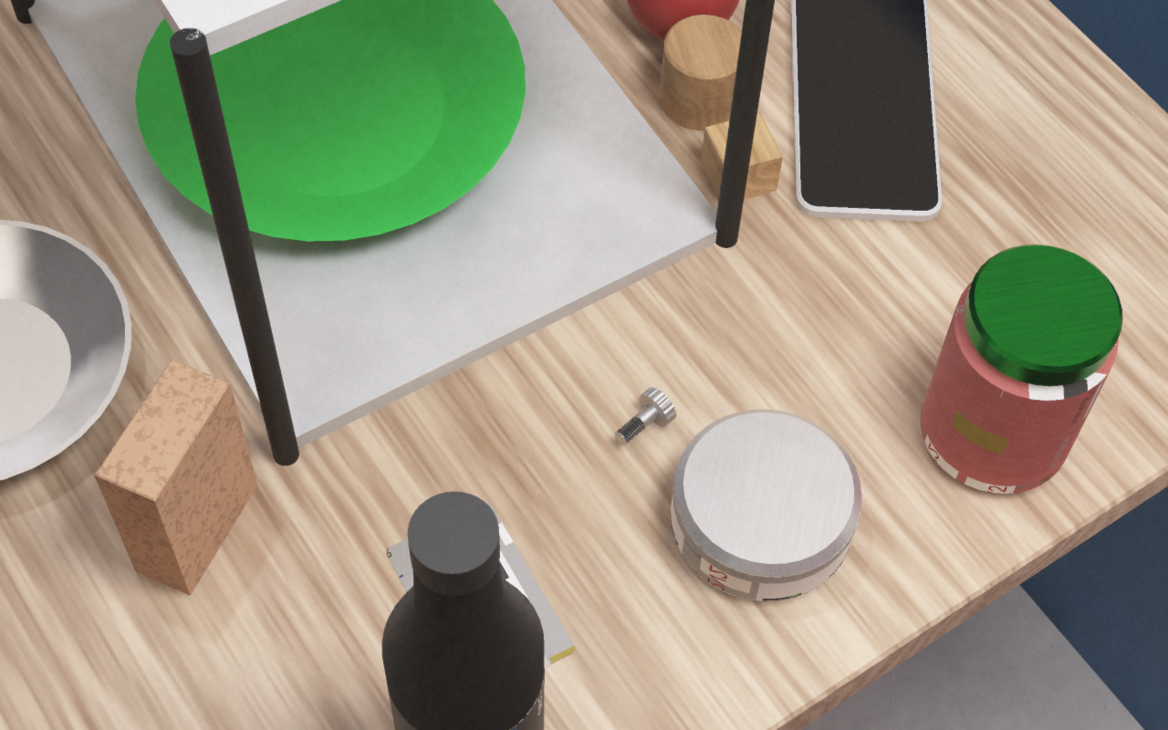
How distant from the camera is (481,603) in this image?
0.636m

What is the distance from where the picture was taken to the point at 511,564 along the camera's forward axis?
864 millimetres

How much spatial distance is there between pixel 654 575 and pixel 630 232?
0.606ft

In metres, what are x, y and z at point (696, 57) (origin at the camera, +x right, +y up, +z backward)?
(0.058, 0.157, -0.967)

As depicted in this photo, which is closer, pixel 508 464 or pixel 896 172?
pixel 508 464

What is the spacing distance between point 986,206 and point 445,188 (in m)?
0.280

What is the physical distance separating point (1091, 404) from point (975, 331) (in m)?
0.072

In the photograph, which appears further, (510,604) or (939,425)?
(939,425)

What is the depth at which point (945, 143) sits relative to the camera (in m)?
0.998

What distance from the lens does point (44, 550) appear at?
86.4cm

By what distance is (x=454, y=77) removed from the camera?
99.1 centimetres

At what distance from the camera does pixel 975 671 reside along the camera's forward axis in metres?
1.705

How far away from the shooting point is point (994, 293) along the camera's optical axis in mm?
813

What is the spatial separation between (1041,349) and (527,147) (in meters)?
0.304

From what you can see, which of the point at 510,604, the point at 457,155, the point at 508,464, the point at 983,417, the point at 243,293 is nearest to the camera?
the point at 510,604

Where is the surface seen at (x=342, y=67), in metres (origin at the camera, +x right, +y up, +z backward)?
(-0.127, 0.157, -0.997)

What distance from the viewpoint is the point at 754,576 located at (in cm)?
83.3

